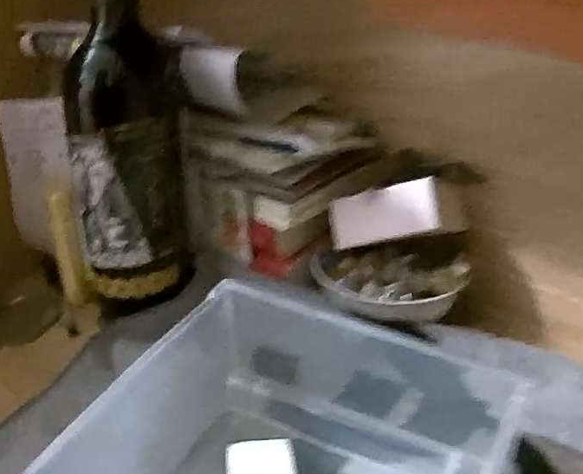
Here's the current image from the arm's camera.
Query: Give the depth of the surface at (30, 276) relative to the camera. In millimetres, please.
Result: 474
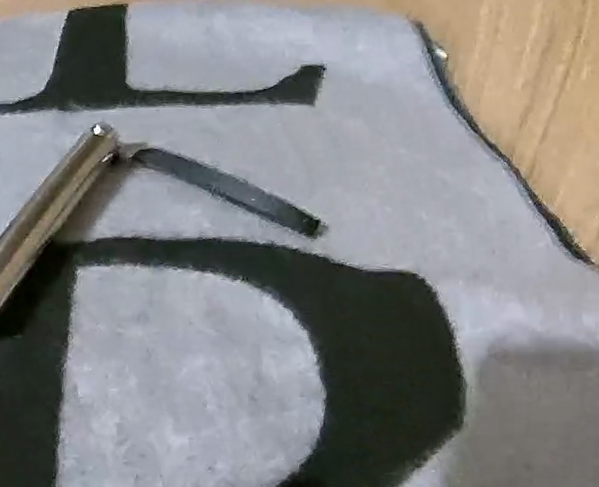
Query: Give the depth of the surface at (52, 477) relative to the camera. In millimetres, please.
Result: 112
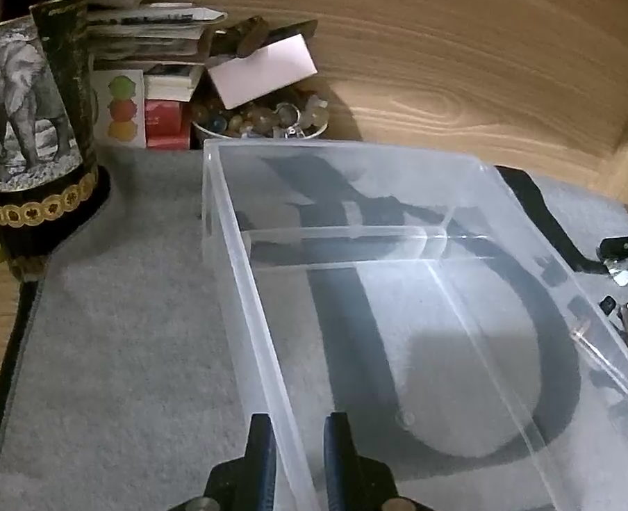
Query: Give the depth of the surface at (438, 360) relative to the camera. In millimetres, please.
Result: 220
